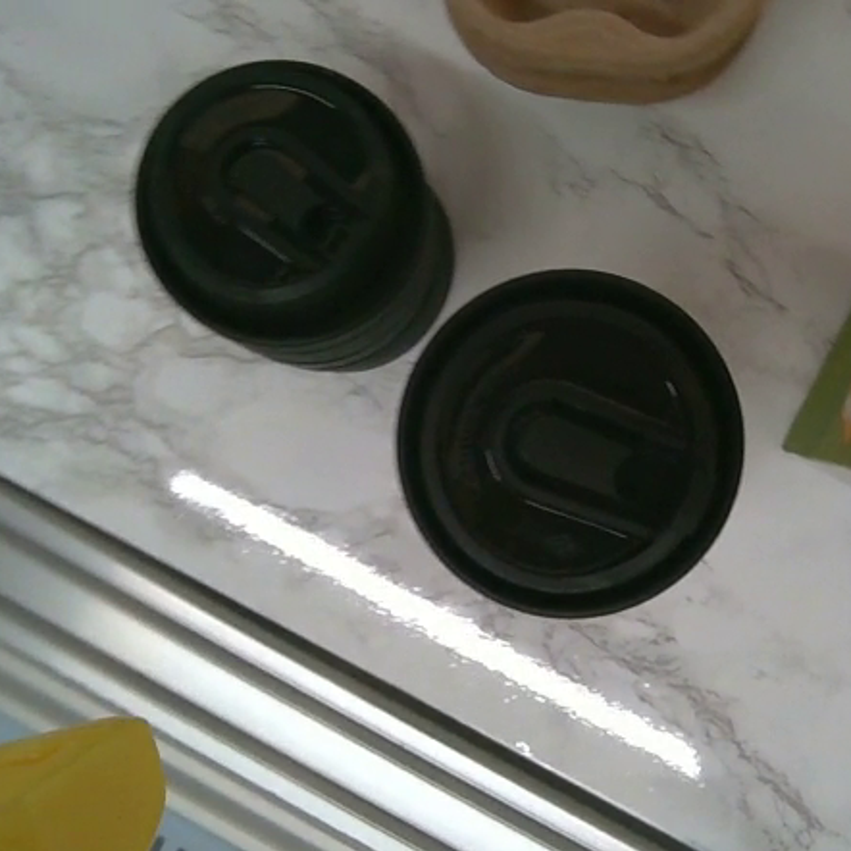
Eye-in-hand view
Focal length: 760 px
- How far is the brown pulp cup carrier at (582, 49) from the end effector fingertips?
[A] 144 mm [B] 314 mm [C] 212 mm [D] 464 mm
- C
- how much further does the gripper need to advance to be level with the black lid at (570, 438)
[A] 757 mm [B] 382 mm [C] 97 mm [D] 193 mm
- C
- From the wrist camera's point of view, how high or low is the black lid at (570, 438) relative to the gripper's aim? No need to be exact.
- 3 mm up
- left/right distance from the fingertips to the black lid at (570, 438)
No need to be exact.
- 8 mm right
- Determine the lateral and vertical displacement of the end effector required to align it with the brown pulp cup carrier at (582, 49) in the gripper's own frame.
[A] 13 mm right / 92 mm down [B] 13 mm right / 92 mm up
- B
